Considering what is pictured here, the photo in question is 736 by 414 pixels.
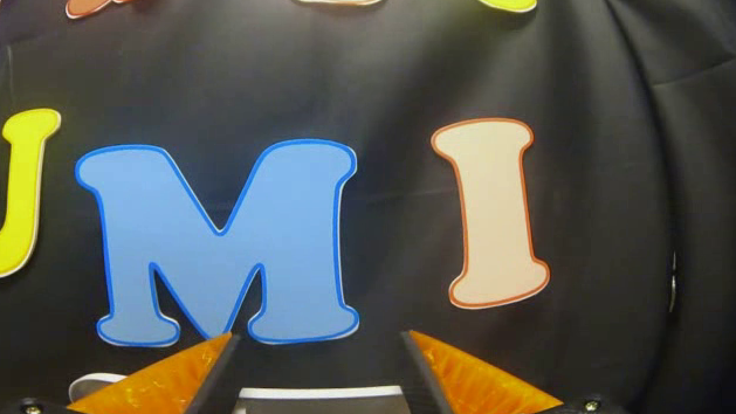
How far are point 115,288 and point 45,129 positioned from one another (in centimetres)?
28.7

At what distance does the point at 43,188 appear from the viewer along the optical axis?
374 mm

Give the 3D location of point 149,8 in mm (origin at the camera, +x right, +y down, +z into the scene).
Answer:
(-328, -345, 427)

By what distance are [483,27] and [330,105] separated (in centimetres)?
30.3

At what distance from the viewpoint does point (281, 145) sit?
439 mm

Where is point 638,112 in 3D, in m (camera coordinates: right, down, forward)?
(0.510, -0.180, 0.541)

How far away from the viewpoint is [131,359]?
1.241 feet

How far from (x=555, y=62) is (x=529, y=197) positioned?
27.2 cm

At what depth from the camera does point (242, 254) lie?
1.369ft

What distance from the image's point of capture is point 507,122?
0.506 metres

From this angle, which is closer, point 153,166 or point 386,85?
point 153,166

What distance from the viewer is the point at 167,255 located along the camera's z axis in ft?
1.309

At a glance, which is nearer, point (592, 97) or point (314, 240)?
point (314, 240)

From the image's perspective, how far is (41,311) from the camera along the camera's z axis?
35.5cm

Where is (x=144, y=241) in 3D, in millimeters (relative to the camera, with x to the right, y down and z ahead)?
(-267, 52, 395)

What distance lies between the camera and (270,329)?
16.36 inches

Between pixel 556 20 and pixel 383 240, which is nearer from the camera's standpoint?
pixel 383 240

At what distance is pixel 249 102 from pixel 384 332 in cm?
36.9

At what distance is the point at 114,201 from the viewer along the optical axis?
391 millimetres

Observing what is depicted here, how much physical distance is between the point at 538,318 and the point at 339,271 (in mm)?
308

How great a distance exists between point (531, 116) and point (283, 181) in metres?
0.378
